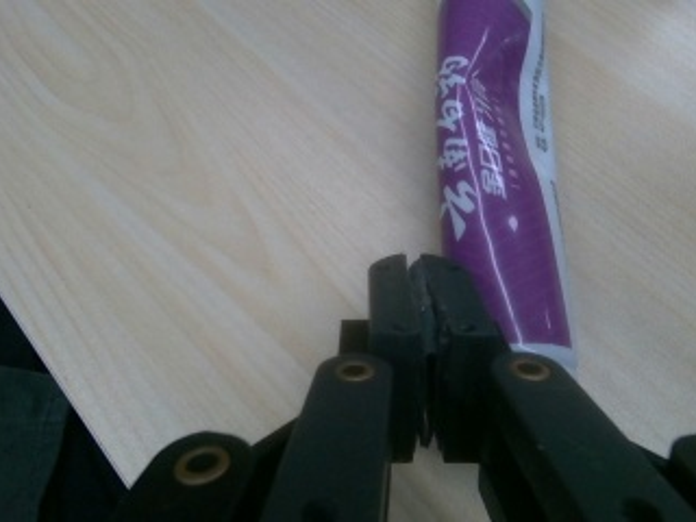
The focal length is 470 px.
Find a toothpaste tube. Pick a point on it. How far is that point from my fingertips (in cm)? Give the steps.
Where the fingertips would meet: pixel (406, 288), depth ≈ 11.2 cm
Toothpaste tube: pixel (496, 159), depth ≈ 12.3 cm
Forward = object depth − fingertip depth = 12.3 − 11.2 = 1.1 cm
Right of the fingertips ≈ 2.4 cm
Down from the fingertips ≈ -3.3 cm
Straight-line distance = √(forward² + right² + down²) = √(1.1² + 2.4² + (-3.3)²) = 4.2 cm
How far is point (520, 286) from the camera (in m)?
0.09
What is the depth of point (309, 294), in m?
0.14
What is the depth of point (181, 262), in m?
0.14
